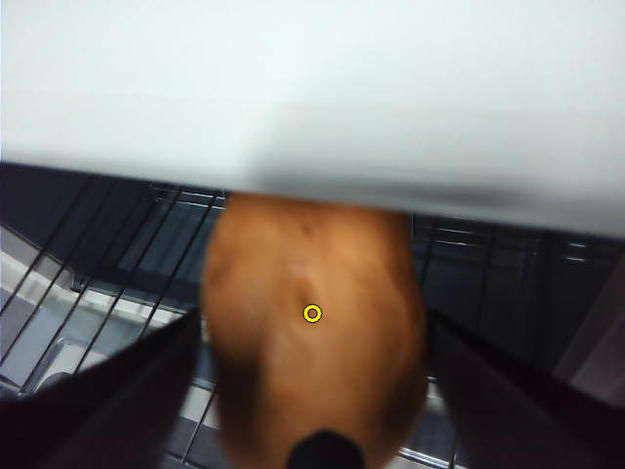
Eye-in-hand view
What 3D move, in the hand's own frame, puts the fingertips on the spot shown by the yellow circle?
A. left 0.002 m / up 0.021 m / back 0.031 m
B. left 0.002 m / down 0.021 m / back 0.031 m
A. left 0.002 m / up 0.021 m / back 0.031 m
